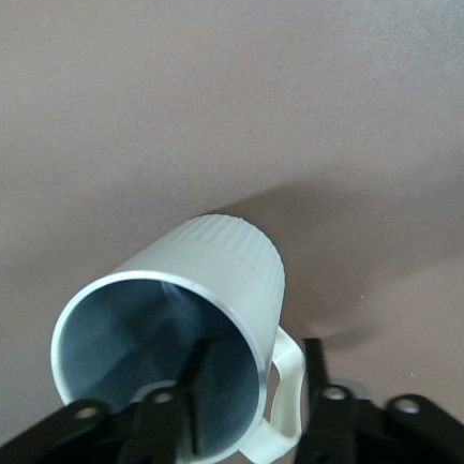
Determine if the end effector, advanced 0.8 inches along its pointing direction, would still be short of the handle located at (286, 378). Yes
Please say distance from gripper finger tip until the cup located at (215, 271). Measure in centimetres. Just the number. 3.9
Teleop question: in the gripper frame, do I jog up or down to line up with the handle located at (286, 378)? down
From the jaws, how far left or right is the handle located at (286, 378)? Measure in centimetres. 1.1 to the right
